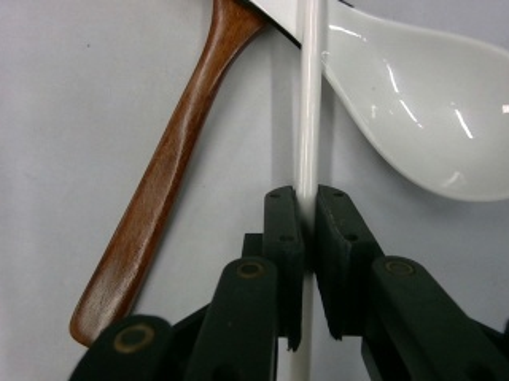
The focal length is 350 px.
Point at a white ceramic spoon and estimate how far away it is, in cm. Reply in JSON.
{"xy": [447, 119], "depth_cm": 9.5}
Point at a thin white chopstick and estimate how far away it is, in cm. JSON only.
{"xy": [309, 94], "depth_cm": 8.7}
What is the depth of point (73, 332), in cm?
11.3
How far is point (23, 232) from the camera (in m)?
0.120
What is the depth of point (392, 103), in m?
0.096
